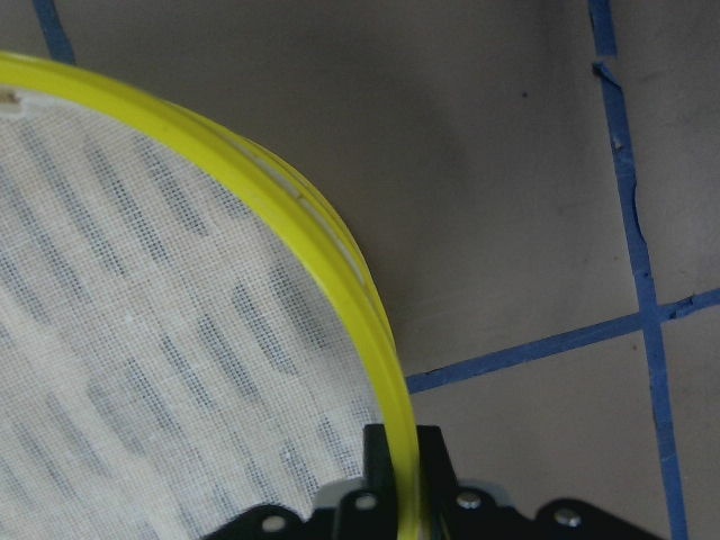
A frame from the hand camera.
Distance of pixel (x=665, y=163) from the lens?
259 mm
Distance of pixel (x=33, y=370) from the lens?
165 mm
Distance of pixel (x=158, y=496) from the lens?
176 mm
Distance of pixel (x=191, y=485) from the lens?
174 mm
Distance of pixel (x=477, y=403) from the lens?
276 mm
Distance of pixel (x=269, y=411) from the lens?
169 mm
